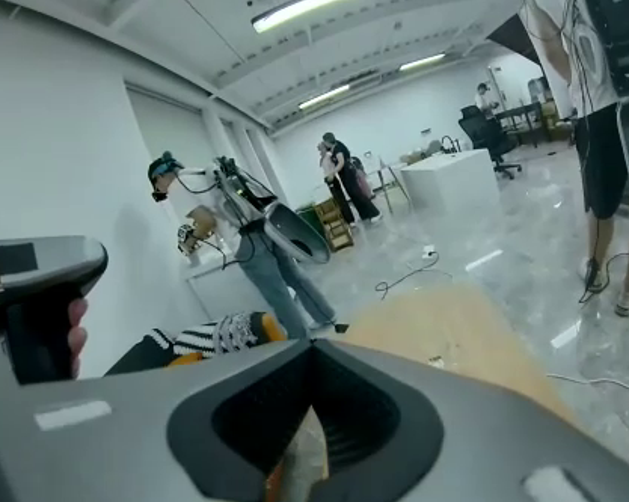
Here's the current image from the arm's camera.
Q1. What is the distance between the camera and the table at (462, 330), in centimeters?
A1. About 56.0 cm.

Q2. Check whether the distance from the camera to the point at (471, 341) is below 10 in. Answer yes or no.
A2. No.

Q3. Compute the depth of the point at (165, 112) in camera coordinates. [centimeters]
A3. About 188.1 cm.

